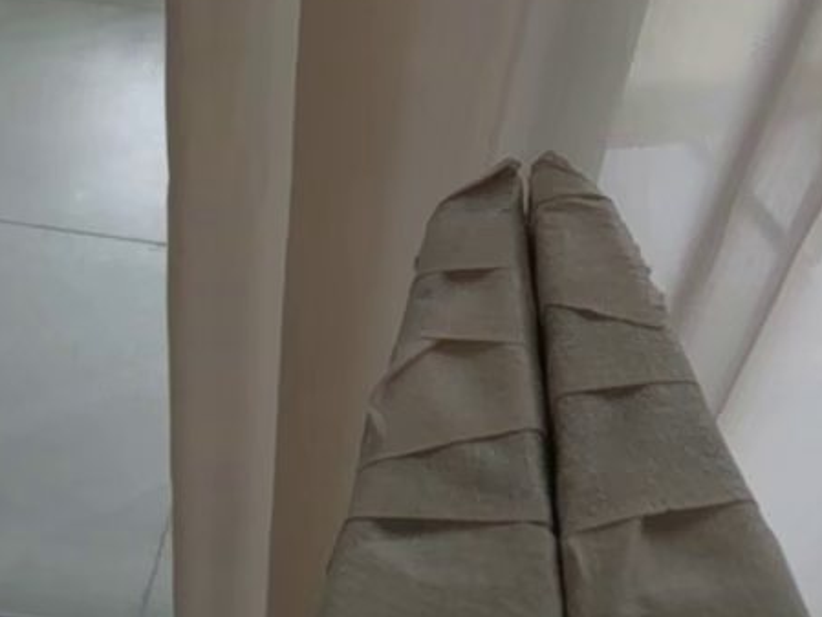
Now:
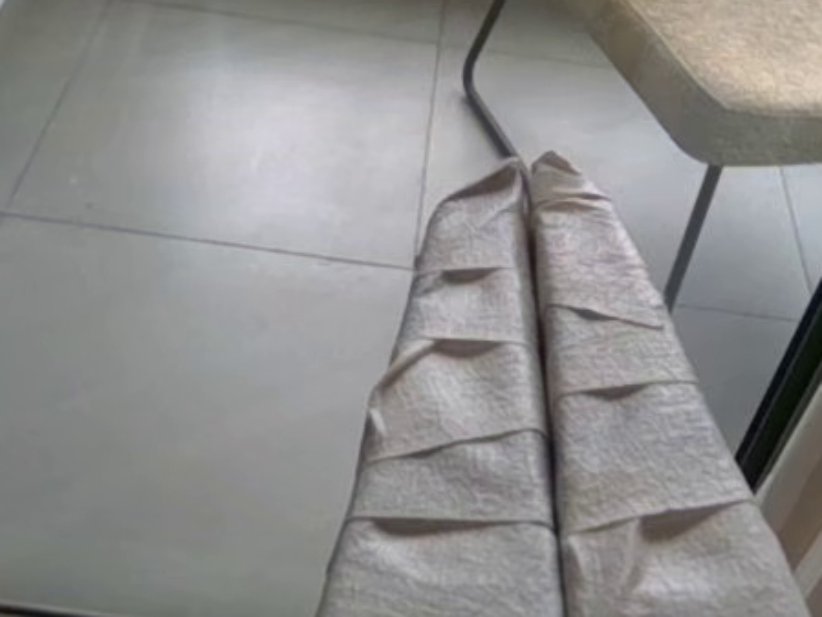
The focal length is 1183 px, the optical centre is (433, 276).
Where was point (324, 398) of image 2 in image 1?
[129, 385]
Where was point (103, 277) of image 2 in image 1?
out of view
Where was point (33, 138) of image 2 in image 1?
out of view
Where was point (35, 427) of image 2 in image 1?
out of view
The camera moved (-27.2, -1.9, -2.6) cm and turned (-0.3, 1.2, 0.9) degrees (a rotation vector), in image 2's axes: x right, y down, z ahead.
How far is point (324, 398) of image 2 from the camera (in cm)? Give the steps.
Same point in image 1: (129, 385)
Lens distortion: small
Corrected for the turn = (129, 385) rotated by (0.3, -1.2, -0.9) degrees = (104, 384)
Disparity in x = 104 - 324 = -220 px
Pixels from centre = 104 - 433 = -329 px
Depth = (focal length * move right - pixels from centre * move ahead) / disparity = (1183 * (-27.2) - (-329) * (-2.6)) / (-220) = (-32177.6 - 855.4) / (-220) = -33033 / (-220) = 150.2 cm
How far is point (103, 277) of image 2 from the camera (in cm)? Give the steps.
Same point in image 1: out of view, so can't triangulate
Estimated depth ~ 157.4 cm
